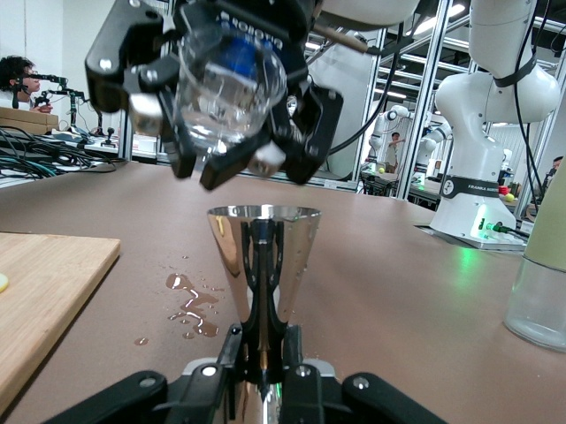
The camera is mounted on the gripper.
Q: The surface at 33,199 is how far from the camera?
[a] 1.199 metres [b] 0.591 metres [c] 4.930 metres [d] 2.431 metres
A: b
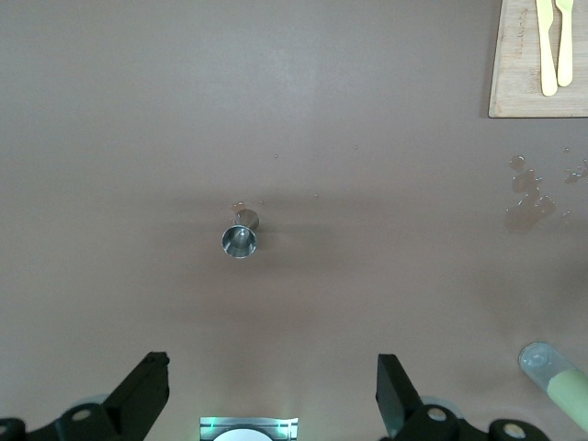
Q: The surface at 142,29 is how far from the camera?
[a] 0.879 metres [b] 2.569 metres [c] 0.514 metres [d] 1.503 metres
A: c
